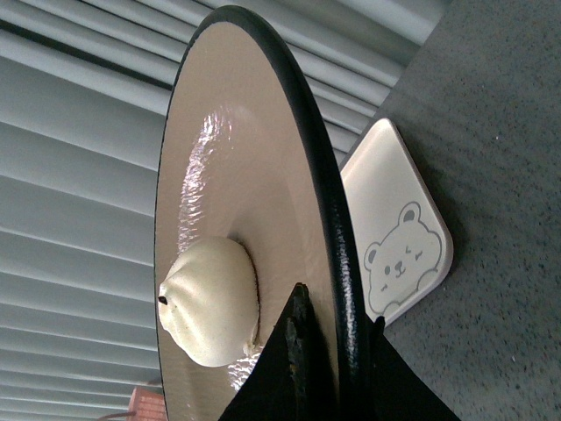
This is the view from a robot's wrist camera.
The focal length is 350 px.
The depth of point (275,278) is 13.1 centimeters.
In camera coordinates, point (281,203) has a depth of 12.1 centimeters.
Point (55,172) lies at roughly 54.4 centimeters from the camera.
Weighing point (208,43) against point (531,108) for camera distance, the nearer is point (208,43).
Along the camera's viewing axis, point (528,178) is 25.2 centimeters out.
